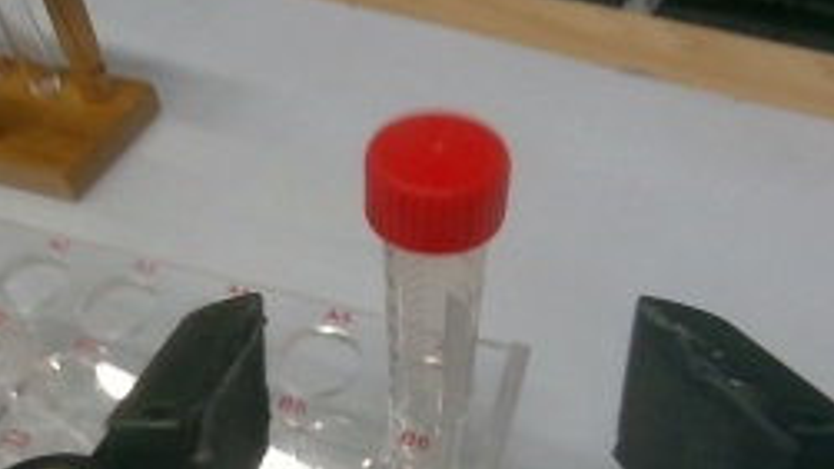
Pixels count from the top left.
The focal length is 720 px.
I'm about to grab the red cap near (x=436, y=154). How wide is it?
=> My estimate is 19 mm.
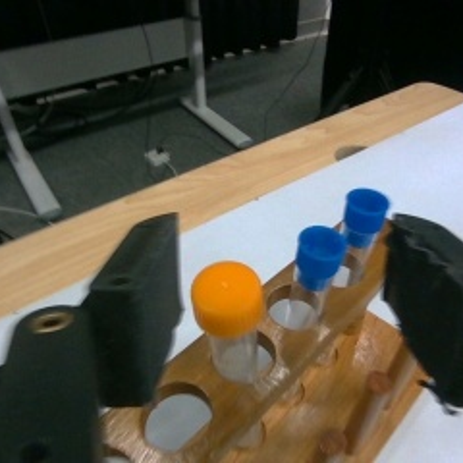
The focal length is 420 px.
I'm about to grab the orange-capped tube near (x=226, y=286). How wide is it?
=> My estimate is 18 mm.
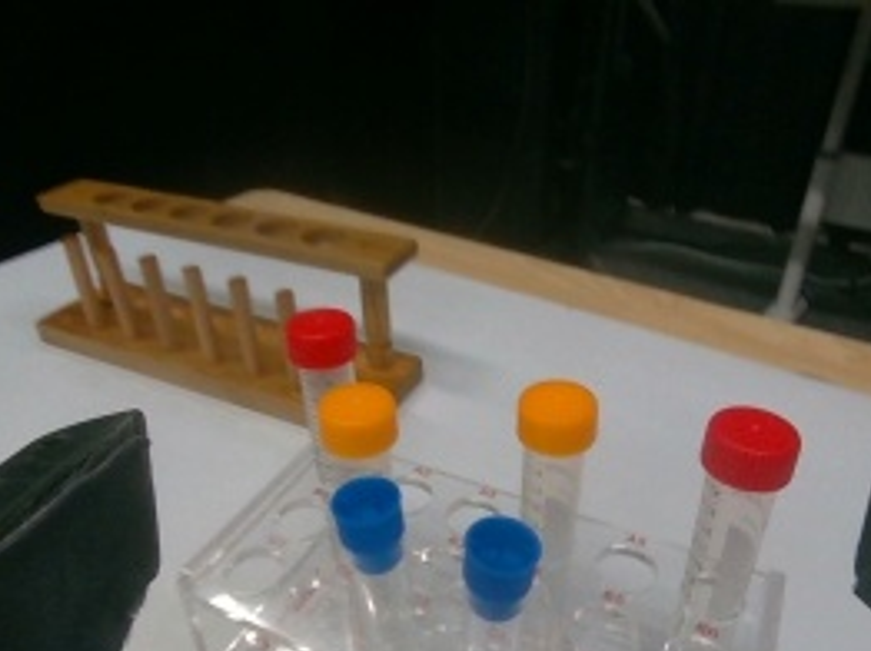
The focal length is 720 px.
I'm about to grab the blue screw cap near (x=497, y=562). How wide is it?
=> My estimate is 15 mm.
